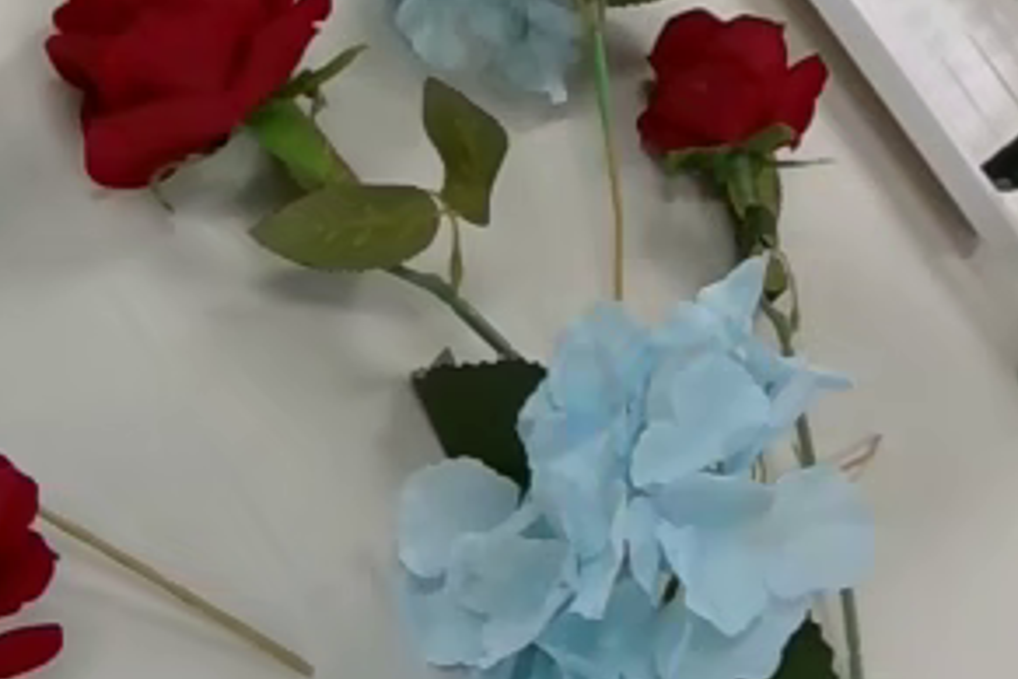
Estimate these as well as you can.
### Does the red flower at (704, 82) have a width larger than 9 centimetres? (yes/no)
No.

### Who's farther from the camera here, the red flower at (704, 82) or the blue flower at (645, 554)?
Between the red flower at (704, 82) and the blue flower at (645, 554), the greater distance from the camera belongs to the red flower.

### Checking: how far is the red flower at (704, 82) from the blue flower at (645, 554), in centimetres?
A straight line from the red flower at (704, 82) to the blue flower at (645, 554) would be 26.3 centimetres long.

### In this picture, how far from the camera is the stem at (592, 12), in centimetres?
The stem at (592, 12) sits 59.8 centimetres from the camera.

